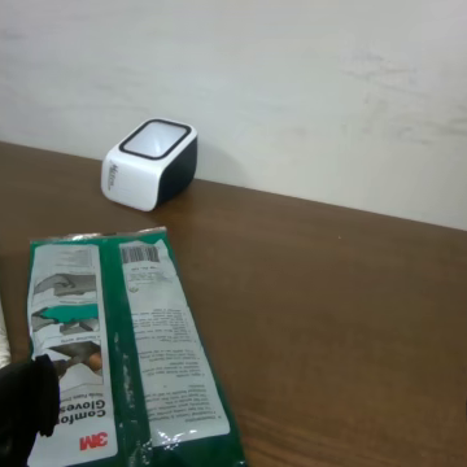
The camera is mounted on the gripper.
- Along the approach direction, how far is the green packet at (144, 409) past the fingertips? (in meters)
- 0.126 meters.
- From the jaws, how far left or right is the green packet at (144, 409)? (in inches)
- Left: 2.7 inches.
